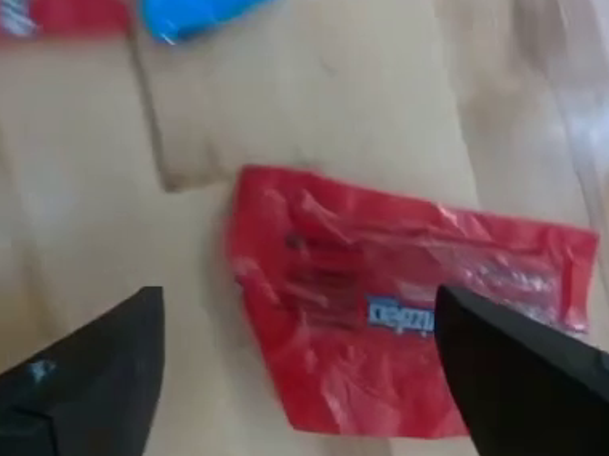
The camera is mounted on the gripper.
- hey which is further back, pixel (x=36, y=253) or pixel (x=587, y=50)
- pixel (x=587, y=50)
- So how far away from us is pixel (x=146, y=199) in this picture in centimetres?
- 12.8 cm
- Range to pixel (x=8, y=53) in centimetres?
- 11.8 cm
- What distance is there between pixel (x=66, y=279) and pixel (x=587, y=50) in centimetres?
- 16.9 cm
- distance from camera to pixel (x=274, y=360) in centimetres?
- 13.3 cm
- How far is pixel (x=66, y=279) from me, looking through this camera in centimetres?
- 12.2 cm
